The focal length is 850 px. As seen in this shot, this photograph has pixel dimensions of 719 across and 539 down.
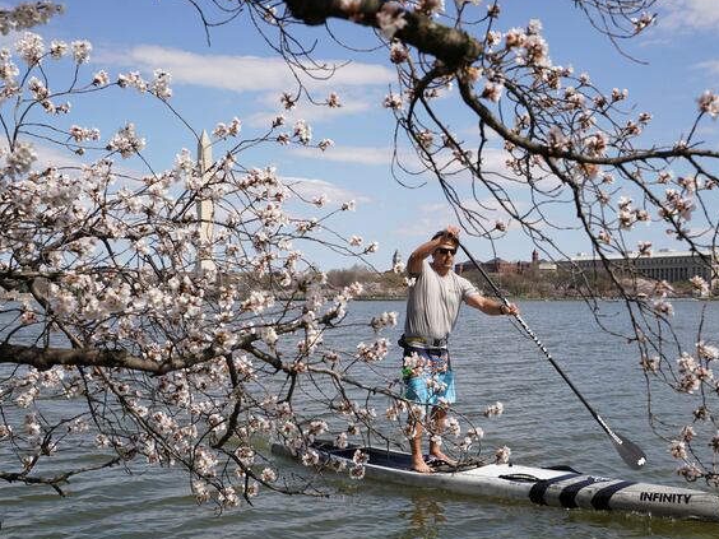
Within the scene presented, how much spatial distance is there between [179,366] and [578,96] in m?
2.60

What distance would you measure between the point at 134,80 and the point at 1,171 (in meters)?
1.93

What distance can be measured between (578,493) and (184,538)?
3823mm

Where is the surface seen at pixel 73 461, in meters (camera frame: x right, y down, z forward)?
(-3.60, 2.42, 10.96)

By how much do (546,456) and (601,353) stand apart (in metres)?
18.6

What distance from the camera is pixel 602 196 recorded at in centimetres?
369

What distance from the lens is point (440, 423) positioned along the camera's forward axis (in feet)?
23.7

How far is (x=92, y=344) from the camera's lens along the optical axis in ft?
15.5

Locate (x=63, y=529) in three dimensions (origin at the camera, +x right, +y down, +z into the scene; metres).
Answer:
(-2.76, 2.43, 8.13)

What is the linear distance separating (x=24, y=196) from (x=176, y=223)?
46.6 inches

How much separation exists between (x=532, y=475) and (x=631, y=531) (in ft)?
4.16

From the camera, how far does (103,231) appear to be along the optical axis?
5.17 metres

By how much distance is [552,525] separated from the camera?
8110mm

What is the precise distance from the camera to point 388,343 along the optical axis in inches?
208

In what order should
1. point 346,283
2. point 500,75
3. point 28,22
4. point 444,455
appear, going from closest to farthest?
point 500,75 < point 28,22 < point 346,283 < point 444,455

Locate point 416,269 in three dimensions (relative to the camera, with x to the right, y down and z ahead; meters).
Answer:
(0.58, 0.00, 8.69)

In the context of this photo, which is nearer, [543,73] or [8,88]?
[543,73]

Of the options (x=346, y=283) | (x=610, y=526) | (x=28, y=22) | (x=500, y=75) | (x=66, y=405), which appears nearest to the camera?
(x=500, y=75)

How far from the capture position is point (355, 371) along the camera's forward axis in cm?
1953

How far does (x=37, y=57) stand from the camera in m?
5.49

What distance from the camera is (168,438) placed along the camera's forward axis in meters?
6.81

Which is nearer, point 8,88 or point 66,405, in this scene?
point 8,88
